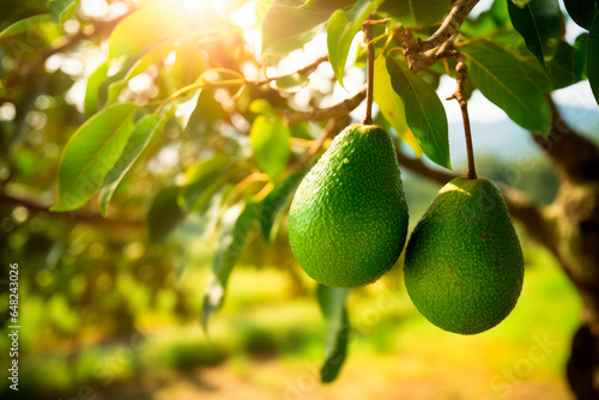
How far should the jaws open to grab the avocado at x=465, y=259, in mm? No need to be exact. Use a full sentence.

The true width of the avocado at x=465, y=259 is 74 millimeters.

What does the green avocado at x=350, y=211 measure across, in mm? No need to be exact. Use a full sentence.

To fit around the green avocado at x=350, y=211, the fingers should spread 72 millimeters.

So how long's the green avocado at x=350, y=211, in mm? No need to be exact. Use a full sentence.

The real-world length of the green avocado at x=350, y=211 comes to approximately 103 millimeters.

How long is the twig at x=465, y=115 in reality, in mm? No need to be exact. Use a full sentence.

The object referred to as the twig at x=465, y=115 is roughly 81 millimeters long.

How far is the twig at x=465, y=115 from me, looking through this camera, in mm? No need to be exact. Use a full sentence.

The distance between the lens and the twig at x=465, y=115 is 443 millimeters.

